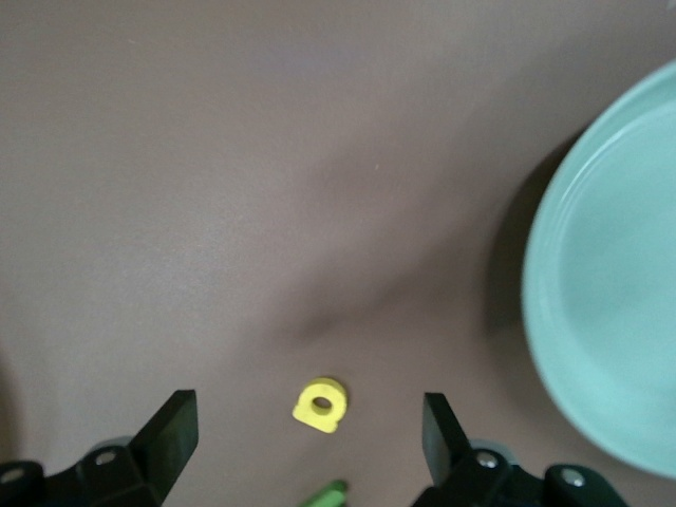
**For the next grasp on the blue plate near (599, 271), shift left or shift right? Reply in plain English.**
Aligning the TCP with the blue plate requires a shift to the right.

**What is the forward (approach-axis) distance from the jaw tips to the blue plate? Measure in cm. Reply in plain English.**
Ignoring sideways offset, the blue plate is ahead of the fingertips along the gripper's pointing direction by 3.9 centimetres.

**Need the vertical delta between the gripper's pointing axis and the blue plate in tool coordinates. Measure in cm. Reply in plain English.**
In the end effector frame, the vertical misalignment between the approach axis and the blue plate is 4.7 centimetres up.

